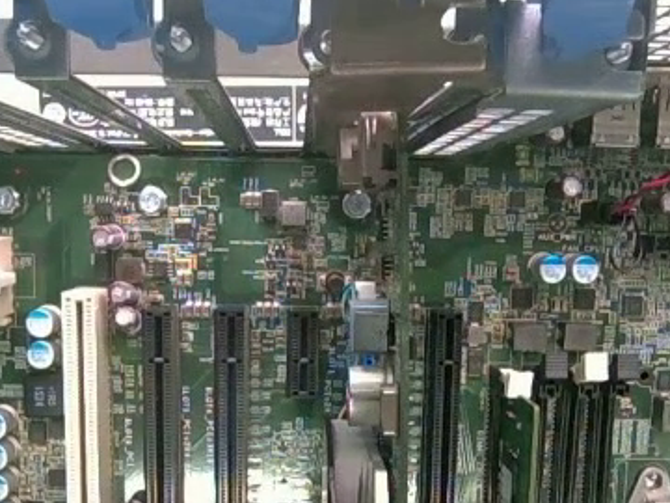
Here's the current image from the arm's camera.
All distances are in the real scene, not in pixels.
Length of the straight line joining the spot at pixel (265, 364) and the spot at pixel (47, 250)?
7.1 centimetres
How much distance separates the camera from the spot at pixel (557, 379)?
19.9 centimetres
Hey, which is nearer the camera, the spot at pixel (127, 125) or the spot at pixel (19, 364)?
the spot at pixel (127, 125)
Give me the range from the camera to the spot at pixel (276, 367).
21.5 centimetres
